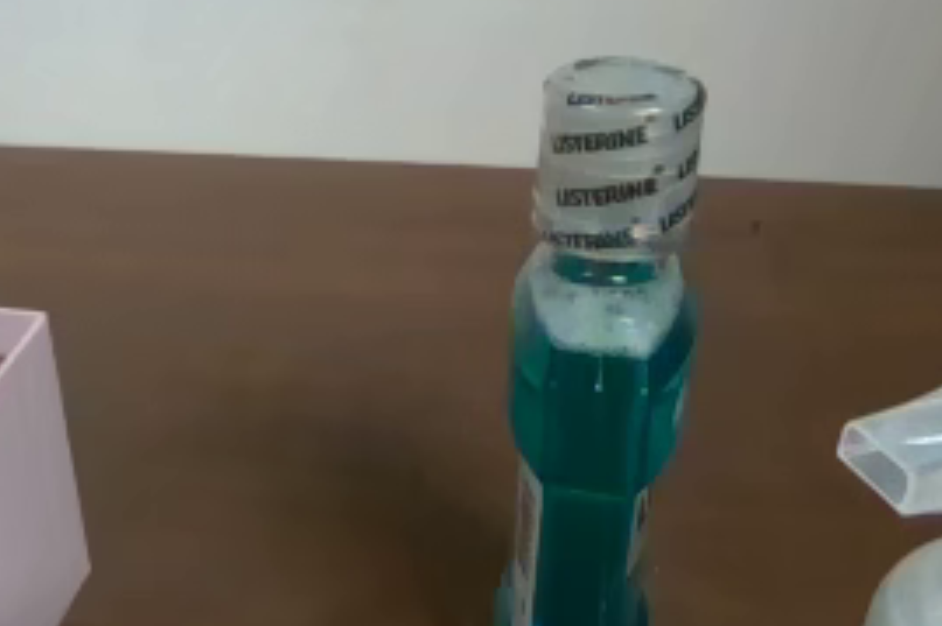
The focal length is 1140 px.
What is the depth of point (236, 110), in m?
0.62
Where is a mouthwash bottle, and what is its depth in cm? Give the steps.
Position in the image: (600, 299)
Edge pixels: (513, 427), (674, 435)
Size in pixels = sqrt((674 - 513)^2 + (435 - 427)^2) = 161 px
Physical size: about 3.2 cm
Distance from the camera = focal length * physical size / size in pixels = 1140 * 3.2 / 161 = 22.7 cm
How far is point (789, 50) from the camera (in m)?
0.57
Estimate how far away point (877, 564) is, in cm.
35.6
